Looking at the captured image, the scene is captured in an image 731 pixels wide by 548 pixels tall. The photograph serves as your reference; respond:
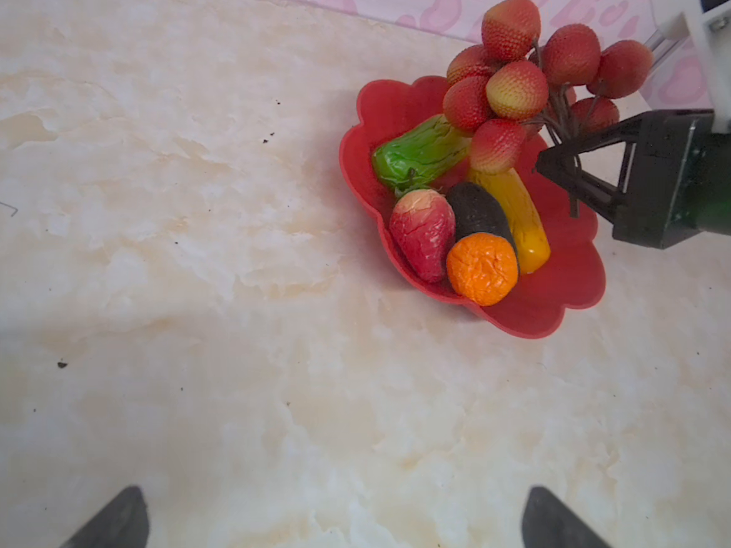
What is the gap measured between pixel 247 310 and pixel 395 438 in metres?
0.129

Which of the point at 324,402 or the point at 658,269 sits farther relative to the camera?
the point at 658,269

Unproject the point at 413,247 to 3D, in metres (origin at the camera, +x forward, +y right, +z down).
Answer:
(0.329, 0.035, -0.020)

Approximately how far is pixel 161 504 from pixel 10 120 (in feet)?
0.874

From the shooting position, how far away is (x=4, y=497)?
190 millimetres

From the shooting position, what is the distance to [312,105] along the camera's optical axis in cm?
40.8

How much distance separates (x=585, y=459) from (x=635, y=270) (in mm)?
238

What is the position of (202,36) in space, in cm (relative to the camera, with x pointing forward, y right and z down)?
(39.4, -15.9, -21.6)

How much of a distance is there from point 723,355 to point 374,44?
49.9cm

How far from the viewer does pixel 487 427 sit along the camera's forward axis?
1.043ft

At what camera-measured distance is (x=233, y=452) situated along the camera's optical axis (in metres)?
0.241

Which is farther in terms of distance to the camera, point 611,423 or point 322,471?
point 611,423

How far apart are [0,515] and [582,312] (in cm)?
45.0

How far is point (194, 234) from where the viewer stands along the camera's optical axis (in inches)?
11.58

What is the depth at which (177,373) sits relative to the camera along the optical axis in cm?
24.8

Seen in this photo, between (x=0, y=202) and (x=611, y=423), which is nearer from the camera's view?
(x=0, y=202)

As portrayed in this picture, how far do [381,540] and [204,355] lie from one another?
14.9cm

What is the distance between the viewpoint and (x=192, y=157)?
32.4 centimetres

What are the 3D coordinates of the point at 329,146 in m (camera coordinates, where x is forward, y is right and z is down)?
(0.390, -0.036, -0.112)

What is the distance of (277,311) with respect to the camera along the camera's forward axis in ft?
0.960

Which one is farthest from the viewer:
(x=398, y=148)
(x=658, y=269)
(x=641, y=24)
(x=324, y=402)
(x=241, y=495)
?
(x=641, y=24)

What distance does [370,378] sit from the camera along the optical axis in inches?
11.73

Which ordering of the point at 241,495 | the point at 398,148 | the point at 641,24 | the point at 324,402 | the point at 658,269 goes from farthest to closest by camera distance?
the point at 641,24 → the point at 658,269 → the point at 398,148 → the point at 324,402 → the point at 241,495
